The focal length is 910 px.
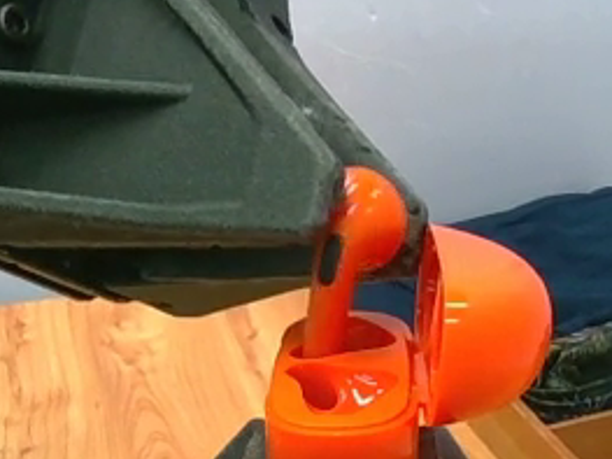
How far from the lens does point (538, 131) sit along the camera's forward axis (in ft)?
2.904

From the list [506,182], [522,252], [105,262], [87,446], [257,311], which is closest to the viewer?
[105,262]

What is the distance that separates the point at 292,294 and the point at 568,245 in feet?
0.830

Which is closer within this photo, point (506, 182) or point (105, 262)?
point (105, 262)

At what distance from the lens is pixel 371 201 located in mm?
131

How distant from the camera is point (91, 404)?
625 millimetres

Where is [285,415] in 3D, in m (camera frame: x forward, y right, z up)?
(0.114, -0.003, -0.024)

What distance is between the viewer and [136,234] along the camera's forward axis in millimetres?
144

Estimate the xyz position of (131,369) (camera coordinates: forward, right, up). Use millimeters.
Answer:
(667, -126, -103)

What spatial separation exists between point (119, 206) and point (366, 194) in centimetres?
3.8

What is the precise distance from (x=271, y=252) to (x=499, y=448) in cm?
43.6

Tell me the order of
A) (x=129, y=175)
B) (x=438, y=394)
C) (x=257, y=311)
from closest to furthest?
(x=438, y=394)
(x=129, y=175)
(x=257, y=311)

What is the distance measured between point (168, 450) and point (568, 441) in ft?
0.818

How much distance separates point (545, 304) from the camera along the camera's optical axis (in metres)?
0.119

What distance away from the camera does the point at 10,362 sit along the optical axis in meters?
0.678

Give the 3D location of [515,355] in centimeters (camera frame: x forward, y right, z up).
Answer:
(11.3, 2.7, -1.6)

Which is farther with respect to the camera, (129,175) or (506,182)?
(506,182)

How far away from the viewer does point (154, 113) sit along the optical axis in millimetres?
150

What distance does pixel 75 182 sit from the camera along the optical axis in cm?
15.5

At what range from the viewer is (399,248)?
13.5 cm

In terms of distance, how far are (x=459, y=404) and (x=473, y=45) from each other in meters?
0.757

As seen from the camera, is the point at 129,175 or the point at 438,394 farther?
the point at 129,175

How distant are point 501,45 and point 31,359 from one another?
1.613ft
